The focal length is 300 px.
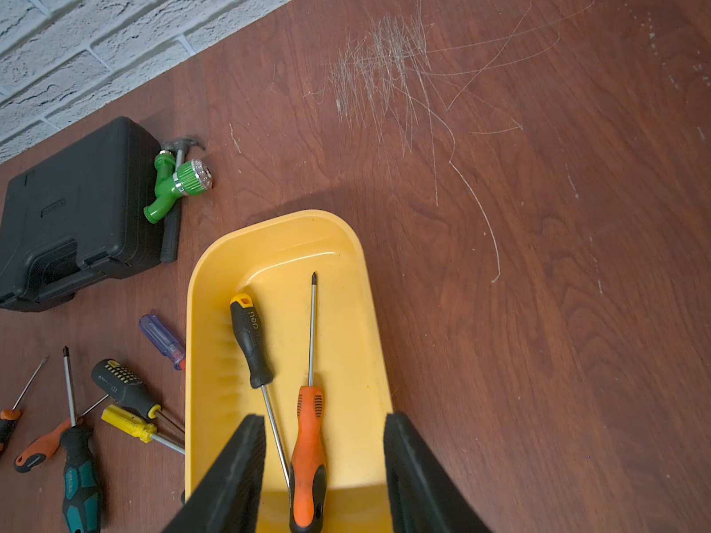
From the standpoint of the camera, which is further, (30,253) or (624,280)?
(30,253)

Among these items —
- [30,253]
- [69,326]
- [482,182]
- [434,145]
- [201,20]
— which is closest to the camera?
[482,182]

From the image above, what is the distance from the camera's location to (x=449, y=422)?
251 millimetres

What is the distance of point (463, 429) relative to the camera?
24.8 centimetres

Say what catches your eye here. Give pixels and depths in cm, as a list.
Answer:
- yellow cap (241, 300): 29.3 cm
- storage box (200, 323): 26.1 cm
- orange rubber-grip screwdriver (307, 443): 25.5 cm

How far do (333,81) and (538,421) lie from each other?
385 mm

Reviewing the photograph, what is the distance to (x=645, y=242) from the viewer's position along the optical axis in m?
0.255

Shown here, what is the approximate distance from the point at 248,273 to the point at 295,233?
7.7 centimetres

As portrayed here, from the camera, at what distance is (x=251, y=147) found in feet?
1.225

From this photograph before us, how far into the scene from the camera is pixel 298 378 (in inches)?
11.07

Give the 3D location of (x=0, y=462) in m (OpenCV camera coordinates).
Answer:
(-0.459, 0.237, 0.344)

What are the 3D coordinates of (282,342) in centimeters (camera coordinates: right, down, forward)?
(-7.5, 7.1, 29.4)

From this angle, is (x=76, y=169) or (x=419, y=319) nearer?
(x=419, y=319)

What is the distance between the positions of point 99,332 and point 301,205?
1.000 feet

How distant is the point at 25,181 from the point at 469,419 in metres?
0.620

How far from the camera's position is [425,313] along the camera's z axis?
276 millimetres

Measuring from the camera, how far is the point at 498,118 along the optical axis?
0.308m

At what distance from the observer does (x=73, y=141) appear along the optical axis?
1.595 ft
